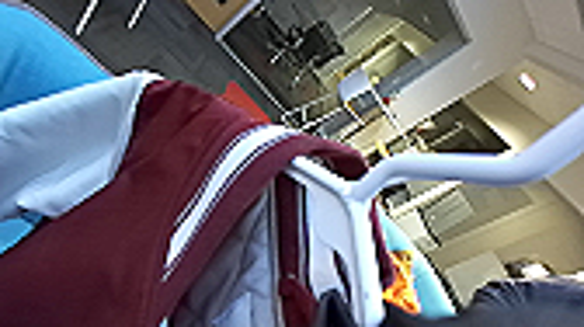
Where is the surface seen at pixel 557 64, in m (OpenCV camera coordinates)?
(2.574, -1.028, 2.951)

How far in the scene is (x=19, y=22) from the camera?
0.496 metres

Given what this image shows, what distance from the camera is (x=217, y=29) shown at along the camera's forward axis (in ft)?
10.473

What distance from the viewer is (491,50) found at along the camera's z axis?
3.274 meters

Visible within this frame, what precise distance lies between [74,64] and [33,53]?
0.193 feet

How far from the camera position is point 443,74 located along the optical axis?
11.251 feet

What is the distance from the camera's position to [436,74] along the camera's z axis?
134.87 inches

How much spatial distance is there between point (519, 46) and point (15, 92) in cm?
416.1

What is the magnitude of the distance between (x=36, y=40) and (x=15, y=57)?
0.044 meters

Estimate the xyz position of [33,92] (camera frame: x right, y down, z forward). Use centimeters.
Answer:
(-44.5, -14.0, 54.1)

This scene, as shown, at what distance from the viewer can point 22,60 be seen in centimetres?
51.9

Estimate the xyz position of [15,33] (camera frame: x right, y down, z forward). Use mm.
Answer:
(-436, -223, 496)

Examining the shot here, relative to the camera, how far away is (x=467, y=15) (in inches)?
120.05

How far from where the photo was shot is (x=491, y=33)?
3157mm

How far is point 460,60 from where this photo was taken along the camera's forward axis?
333.7 centimetres

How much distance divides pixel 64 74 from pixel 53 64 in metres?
0.021
